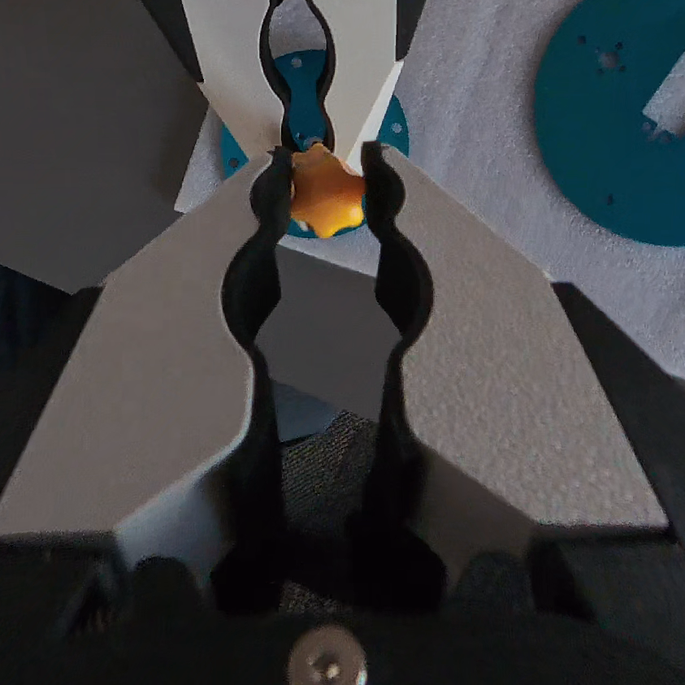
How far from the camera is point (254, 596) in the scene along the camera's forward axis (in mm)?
858

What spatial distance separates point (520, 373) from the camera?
8.3 centimetres

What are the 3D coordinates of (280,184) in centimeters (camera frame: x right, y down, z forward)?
(-1.2, -3.1, 12.1)

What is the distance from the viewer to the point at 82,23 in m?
0.267

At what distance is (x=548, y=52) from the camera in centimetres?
26.5

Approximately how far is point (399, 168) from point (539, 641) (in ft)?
0.273

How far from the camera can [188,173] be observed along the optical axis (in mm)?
277

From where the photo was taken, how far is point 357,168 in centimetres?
20.6

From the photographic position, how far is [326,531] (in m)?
1.062

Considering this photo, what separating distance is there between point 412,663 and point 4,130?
0.969 feet

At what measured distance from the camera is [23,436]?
0.076m

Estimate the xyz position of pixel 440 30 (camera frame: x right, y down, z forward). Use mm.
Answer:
(43, -138, 265)

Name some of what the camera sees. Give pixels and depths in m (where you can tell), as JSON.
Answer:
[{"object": "mat", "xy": [486, 24], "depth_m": 0.264}, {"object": "handle", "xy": [325, 197], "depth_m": 0.137}, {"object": "disc", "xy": [300, 84]}]
